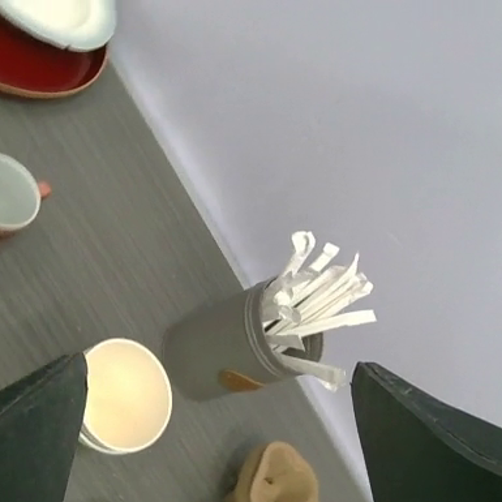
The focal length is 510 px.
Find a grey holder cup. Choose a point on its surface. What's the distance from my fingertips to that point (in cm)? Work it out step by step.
Where the fingertips would meet: pixel (216, 374), depth ≈ 14.9 cm
Grey holder cup: pixel (217, 352), depth ≈ 53.6 cm
Ahead = object depth - fingertip depth = 53.6 - 14.9 = 38.7 cm
Right of the fingertips ≈ -0.7 cm
Down from the fingertips ≈ 2.4 cm
Distance = √(ahead² + right² + down²) = √(38.7² + (-0.7)² + 2.4²) = 38.8 cm
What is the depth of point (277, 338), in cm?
47.8
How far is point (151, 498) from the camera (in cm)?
52.8
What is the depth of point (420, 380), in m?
0.69
